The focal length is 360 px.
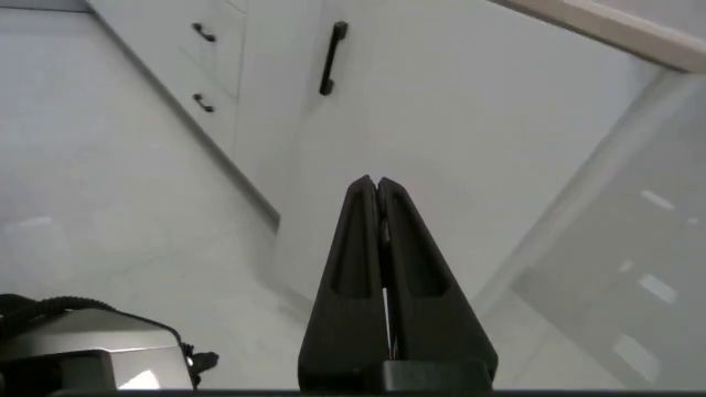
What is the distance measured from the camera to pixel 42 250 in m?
0.840

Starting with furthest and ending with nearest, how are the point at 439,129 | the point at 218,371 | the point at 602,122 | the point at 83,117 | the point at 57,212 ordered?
the point at 83,117, the point at 57,212, the point at 218,371, the point at 439,129, the point at 602,122

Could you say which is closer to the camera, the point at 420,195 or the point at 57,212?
the point at 420,195

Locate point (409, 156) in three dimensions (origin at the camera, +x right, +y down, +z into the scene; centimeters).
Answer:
(9.7, -7.4, 61.4)

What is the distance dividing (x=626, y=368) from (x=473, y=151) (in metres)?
0.819

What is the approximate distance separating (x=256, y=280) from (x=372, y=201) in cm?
84.5

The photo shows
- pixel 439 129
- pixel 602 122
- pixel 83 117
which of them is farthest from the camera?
pixel 83 117

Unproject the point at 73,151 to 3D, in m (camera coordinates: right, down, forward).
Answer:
(-0.880, -0.150, 1.112)

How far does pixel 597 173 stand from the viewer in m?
0.421

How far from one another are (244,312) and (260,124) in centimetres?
53.1

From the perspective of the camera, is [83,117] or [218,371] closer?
[218,371]

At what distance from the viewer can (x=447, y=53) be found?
1.689 feet

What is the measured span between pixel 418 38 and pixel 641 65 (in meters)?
0.287

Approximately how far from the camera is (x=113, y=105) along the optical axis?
1331 mm

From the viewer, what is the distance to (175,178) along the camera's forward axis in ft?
3.615

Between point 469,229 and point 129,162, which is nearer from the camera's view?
point 469,229

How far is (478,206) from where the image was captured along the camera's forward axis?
21.27 inches

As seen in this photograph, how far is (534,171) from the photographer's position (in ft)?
1.518

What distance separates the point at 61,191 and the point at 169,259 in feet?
1.344

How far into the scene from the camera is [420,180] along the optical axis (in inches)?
24.20

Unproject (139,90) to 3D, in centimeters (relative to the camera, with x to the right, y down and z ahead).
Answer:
(-86.4, -43.8, 143.3)

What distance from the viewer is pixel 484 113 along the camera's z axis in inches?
19.45

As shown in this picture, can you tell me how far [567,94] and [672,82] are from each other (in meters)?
0.091
